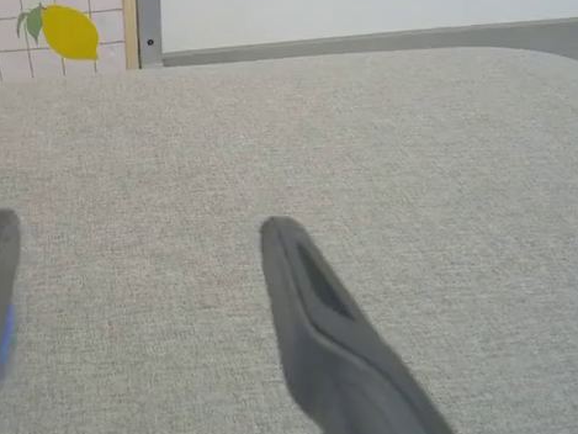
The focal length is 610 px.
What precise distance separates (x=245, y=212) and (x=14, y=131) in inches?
5.49

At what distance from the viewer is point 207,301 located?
0.224m

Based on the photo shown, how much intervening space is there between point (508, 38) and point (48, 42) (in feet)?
2.694

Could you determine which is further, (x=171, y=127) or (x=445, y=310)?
(x=171, y=127)

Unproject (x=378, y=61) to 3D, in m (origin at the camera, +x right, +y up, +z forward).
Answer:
(0.057, 0.104, 0.428)

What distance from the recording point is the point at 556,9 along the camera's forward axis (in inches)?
45.89

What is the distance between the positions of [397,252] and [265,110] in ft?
0.408

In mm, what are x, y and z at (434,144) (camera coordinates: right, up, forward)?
(70, 36, 332)

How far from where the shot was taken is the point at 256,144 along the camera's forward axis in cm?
31.5

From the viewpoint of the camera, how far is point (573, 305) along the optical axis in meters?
0.254

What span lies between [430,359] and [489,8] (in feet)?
3.375

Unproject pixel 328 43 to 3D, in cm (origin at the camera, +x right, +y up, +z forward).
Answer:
(6.4, 29.4, 107.1)

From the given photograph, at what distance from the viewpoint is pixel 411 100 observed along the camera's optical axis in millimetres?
373

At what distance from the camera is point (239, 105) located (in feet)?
1.146

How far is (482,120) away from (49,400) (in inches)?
10.74

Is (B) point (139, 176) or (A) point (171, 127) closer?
(B) point (139, 176)

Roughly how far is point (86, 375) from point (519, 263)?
172 millimetres

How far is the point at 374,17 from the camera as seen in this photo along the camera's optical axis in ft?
3.513

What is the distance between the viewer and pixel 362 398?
0.264 ft

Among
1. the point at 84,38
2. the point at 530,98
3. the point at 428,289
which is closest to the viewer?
the point at 428,289

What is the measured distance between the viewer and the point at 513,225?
286 millimetres

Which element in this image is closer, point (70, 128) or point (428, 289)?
point (428, 289)

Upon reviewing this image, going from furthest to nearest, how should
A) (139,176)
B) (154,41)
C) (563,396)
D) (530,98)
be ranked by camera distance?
(154,41)
(530,98)
(139,176)
(563,396)
